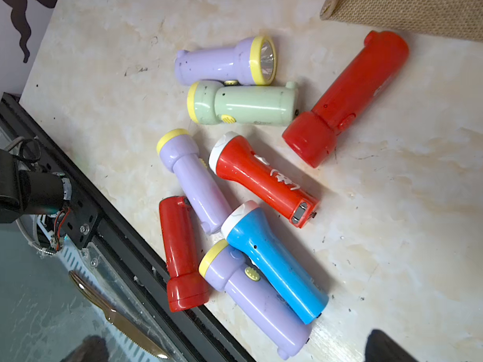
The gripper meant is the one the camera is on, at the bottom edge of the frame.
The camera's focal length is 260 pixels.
**Question:** What vertical correction in the tool frame aligns the tool tip with the red flashlight at (312, 133)? Roughly is fine.
**Answer:** Just 3 cm up.

**Question:** Compare the blue flashlight at (247, 231) and the lilac yellow-ringed plastic flashlight at (176, 147): which is nearer the fingertips?
**Answer:** Looks like the blue flashlight.

**Question:** Along the line the hand is pointing, how far ahead of the fingertips does the red flashlight at (312, 133) lie? Roughly is fine.
**Answer:** Approximately 17 cm.

